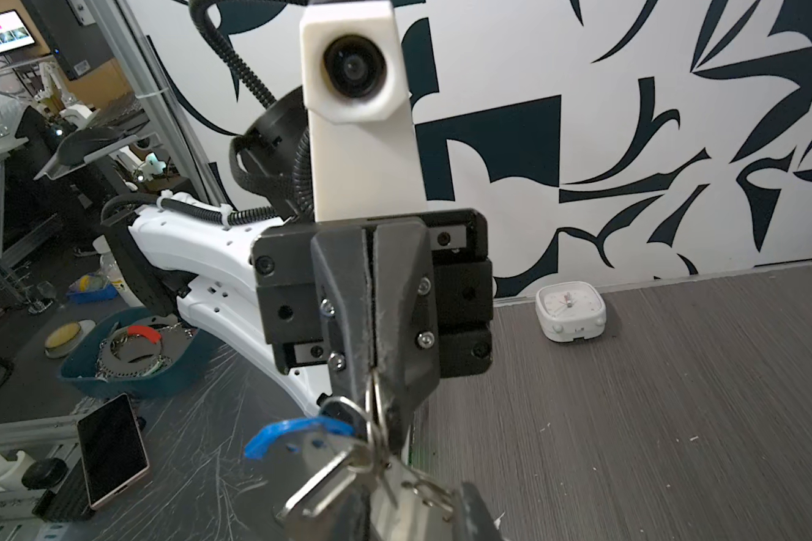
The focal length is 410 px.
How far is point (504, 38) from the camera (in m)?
0.529
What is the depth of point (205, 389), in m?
0.679
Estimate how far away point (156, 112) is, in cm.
58.3
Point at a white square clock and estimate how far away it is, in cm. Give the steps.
Position in the image: (569, 305)
Endpoints: (537, 316), (605, 306)
Apparent span = sqrt((605 - 537)^2 + (316 - 306)^2) = 69 px
Actual span: about 9.5 cm
Distance from the camera = focal length * actual span / apparent span = 410 * 9.5 / 69 = 56.4 cm
